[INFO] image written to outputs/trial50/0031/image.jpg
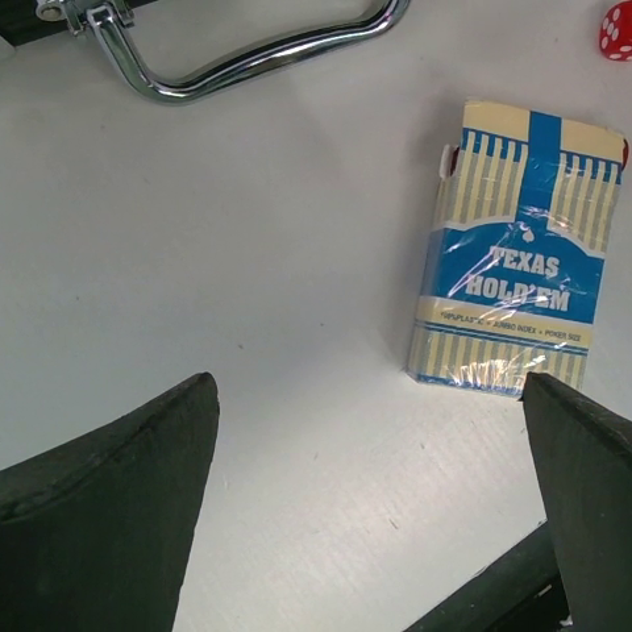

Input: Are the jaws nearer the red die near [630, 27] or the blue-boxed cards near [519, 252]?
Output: the blue-boxed cards
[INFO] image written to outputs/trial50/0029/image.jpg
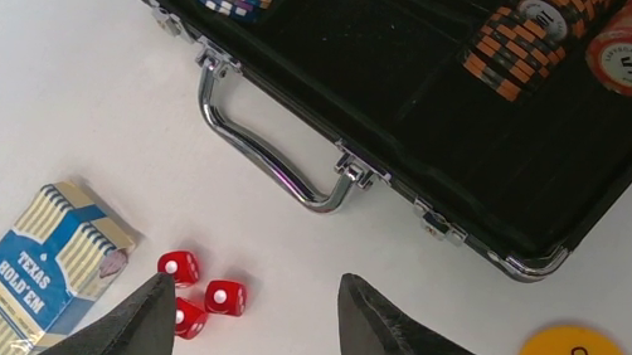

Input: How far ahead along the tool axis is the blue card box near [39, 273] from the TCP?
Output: about 9.1 cm
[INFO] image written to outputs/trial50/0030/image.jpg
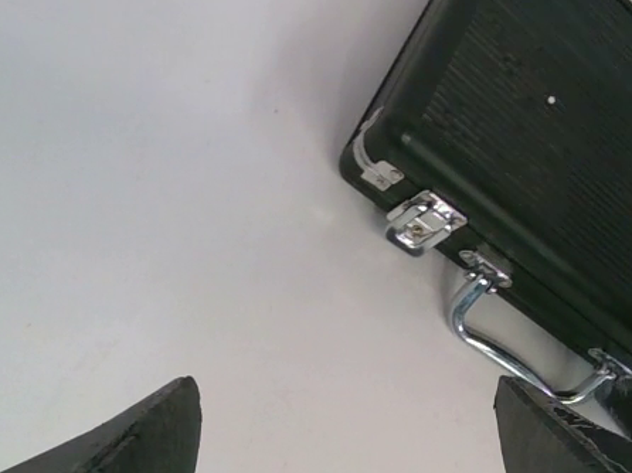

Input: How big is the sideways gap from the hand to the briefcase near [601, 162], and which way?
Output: 14.3 cm to the right
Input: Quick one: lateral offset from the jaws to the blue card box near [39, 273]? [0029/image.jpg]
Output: 12.6 cm to the left
